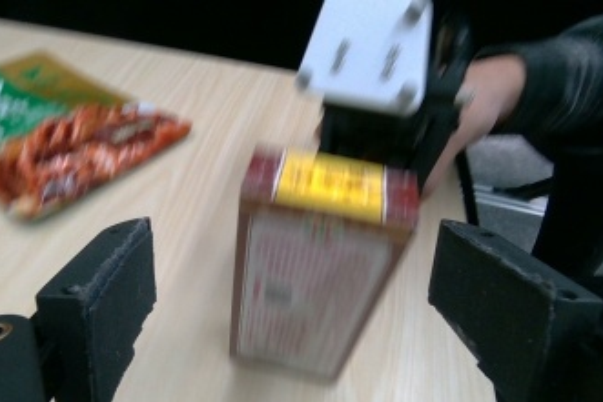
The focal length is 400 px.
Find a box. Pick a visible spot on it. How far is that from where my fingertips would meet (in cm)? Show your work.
Where the fingertips would meet: pixel (292, 244), depth ~ 11.4 cm
Box: pixel (327, 221), depth ~ 12.4 cm
Forward = object depth - fingertip depth = 12.4 - 11.4 = 1.0 cm
Right of the fingertips ~ 1.2 cm
Down from the fingertips ~ -0.7 cm
Distance = sqrt(forward**2 + right**2 + down**2) = sqrt(1.0**2 + 1.2**2 + (-0.7)**2) = 1.7 cm
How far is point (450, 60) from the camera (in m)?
0.180
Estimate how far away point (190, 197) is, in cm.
30.0
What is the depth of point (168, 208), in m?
0.291
